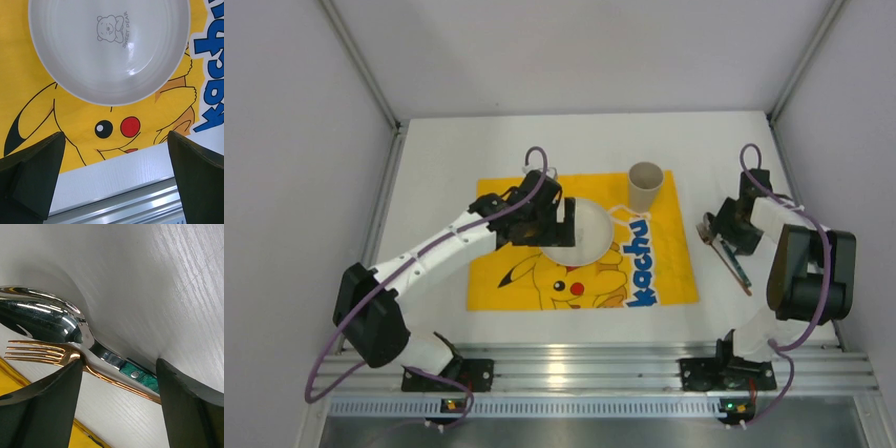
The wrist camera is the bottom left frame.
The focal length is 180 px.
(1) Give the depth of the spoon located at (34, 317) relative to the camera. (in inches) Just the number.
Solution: 4.5
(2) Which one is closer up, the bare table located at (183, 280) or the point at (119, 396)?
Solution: bare table located at (183, 280)
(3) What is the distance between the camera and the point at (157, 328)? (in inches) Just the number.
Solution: 5.2
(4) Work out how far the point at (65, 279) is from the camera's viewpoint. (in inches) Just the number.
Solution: 4.8
